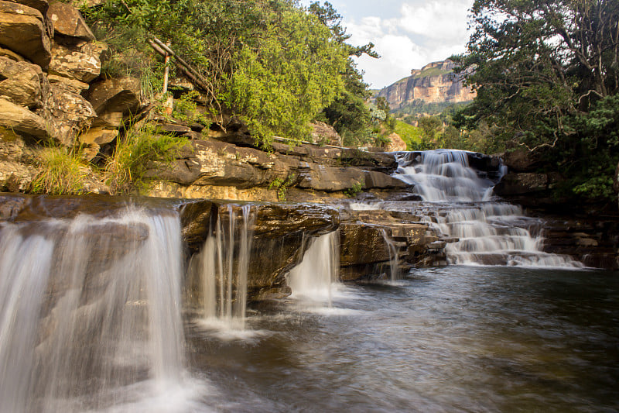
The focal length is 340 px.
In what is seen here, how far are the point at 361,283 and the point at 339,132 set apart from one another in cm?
2006

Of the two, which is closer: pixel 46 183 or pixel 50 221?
pixel 50 221

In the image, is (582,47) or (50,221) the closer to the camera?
(50,221)

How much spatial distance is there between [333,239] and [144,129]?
4.97m

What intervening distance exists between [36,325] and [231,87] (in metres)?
12.5

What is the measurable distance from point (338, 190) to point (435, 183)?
5.54 m

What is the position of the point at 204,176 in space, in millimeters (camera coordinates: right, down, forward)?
(-3350, -964, 10906)

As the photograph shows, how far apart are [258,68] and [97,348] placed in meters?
12.9

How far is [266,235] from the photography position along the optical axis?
558cm

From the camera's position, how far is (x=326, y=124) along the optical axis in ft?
83.5

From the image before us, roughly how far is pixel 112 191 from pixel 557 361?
715 centimetres

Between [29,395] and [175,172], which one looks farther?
[175,172]

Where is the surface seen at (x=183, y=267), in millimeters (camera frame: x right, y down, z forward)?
(-1755, 853, 4766)

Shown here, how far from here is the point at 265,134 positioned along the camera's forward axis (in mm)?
13844

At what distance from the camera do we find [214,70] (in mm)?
14867

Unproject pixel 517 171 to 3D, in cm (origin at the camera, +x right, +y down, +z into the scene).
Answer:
(946, -159, 1555)

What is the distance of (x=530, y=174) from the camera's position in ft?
47.1

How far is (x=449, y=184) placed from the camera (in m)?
17.4

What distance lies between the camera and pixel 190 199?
5316 mm

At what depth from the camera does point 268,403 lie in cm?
293

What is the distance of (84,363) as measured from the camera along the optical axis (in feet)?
10.8

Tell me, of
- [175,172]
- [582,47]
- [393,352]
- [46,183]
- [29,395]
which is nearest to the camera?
[29,395]

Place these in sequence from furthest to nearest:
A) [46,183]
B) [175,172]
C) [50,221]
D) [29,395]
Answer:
1. [175,172]
2. [46,183]
3. [50,221]
4. [29,395]
